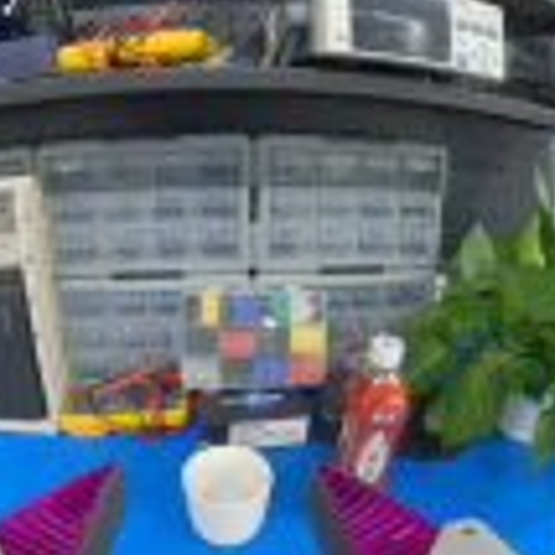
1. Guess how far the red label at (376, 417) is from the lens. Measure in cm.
Approx. 38.0 centimeters.
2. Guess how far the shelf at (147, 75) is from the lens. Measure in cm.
Approx. 38.4 centimeters.
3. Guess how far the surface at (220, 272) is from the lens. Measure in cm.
Approx. 61.1 centimeters.
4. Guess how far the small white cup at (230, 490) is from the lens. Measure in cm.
Approx. 44.7 centimeters.
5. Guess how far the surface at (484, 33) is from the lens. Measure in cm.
Approx. 42.5 centimeters.
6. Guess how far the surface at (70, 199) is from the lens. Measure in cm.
Approx. 54.3 centimeters.
